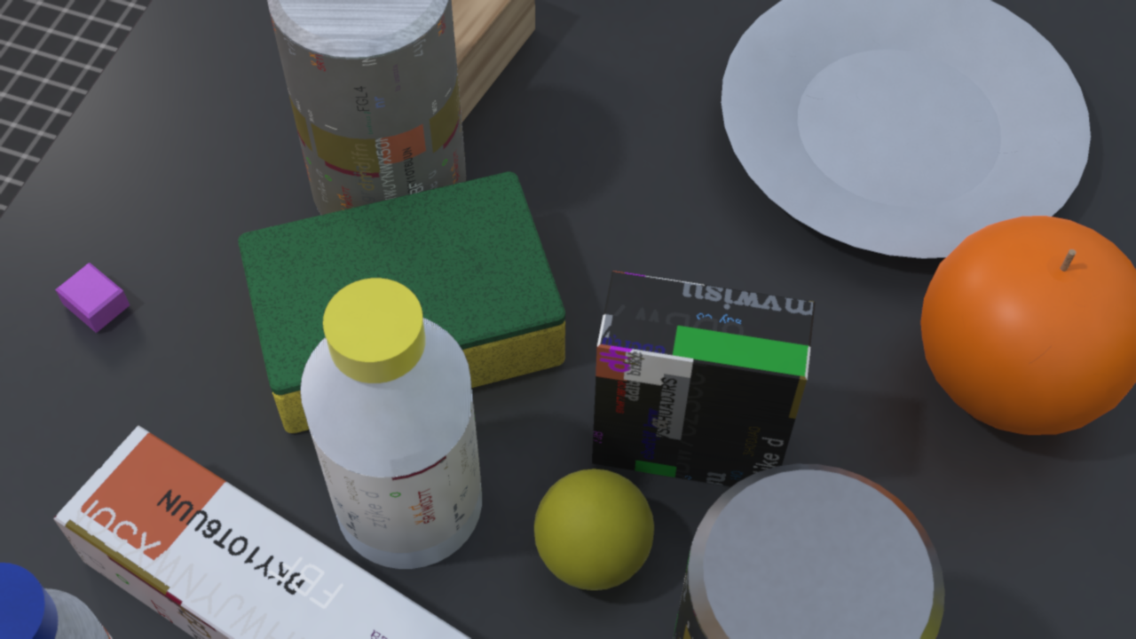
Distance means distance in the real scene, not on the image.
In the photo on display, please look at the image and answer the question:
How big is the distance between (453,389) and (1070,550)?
0.801 ft

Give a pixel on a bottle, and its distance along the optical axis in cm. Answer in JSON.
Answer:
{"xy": [393, 427], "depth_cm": 45.6}

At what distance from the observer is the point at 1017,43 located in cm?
65.8

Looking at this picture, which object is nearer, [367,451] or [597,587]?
[367,451]

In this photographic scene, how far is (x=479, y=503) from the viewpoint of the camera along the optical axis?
54.3cm

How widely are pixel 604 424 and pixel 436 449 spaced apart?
84mm

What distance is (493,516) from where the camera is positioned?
0.548m

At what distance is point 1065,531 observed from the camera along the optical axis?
1.794 ft

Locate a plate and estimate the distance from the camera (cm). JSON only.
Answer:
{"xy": [904, 119], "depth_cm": 64.7}

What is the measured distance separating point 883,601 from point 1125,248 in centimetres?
27.1

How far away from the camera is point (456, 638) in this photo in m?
0.482

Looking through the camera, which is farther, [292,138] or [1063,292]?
[292,138]

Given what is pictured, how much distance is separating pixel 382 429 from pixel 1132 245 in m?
0.343

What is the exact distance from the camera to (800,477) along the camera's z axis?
0.436m

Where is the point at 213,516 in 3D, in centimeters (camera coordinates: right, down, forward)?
(-12.2, 6.8, 50.4)

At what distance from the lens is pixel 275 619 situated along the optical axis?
0.485m

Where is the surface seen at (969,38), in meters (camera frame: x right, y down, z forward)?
(0.182, -0.127, 0.664)

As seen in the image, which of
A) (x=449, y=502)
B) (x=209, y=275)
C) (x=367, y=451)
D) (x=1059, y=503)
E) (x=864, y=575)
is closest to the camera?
(x=864, y=575)

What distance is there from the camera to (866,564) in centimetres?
42.1
